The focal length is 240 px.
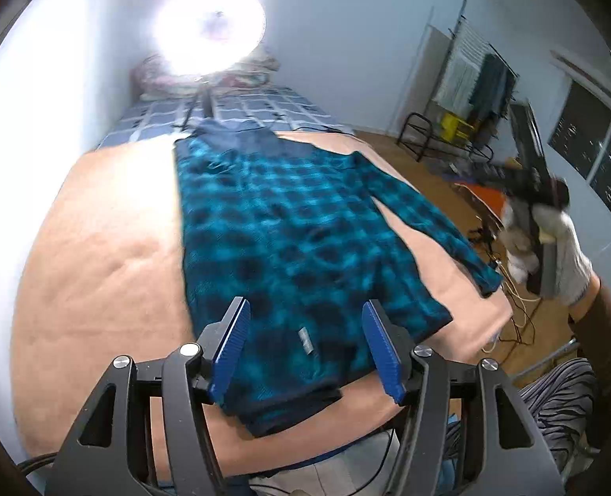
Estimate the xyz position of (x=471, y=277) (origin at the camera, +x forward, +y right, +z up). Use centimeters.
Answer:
(47.0, 38.9, -7.2)

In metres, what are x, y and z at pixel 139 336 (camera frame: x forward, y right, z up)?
(0.240, -0.211, -0.114)

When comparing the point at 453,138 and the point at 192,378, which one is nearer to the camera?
the point at 192,378

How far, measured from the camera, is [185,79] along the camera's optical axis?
0.838 m

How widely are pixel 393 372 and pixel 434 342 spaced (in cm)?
32.4

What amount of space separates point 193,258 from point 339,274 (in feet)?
0.691

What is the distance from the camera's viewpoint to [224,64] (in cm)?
53.6

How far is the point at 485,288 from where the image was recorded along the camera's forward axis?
0.441m

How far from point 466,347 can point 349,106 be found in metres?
2.160

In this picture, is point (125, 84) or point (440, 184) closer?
point (125, 84)

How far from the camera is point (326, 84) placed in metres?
1.679

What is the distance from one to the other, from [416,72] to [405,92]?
0.266 metres

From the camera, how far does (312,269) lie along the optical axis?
1.168 ft

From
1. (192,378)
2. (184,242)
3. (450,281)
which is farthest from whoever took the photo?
(450,281)

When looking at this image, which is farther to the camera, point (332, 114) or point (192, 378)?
point (332, 114)

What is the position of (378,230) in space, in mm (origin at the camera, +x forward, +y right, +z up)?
(466, 144, 35)

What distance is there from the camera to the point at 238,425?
20.6 cm

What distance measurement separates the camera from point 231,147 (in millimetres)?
554

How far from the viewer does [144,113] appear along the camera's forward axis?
0.792 metres

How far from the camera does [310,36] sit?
1.298 metres

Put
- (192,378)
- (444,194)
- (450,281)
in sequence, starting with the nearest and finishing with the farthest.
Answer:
(192,378)
(450,281)
(444,194)

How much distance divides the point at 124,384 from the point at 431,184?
6.575 feet

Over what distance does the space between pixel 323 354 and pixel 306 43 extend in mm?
1967
